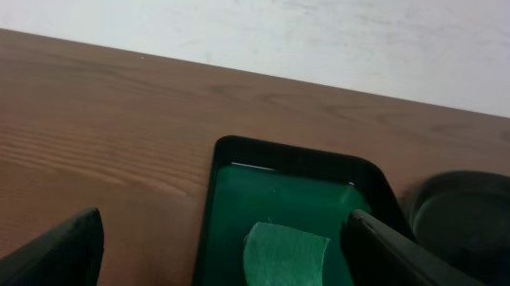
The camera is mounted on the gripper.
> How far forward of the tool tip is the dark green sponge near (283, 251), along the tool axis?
Around 10.3 cm
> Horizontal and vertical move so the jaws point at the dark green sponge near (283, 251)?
4.9 cm to the right; 13.4 cm down
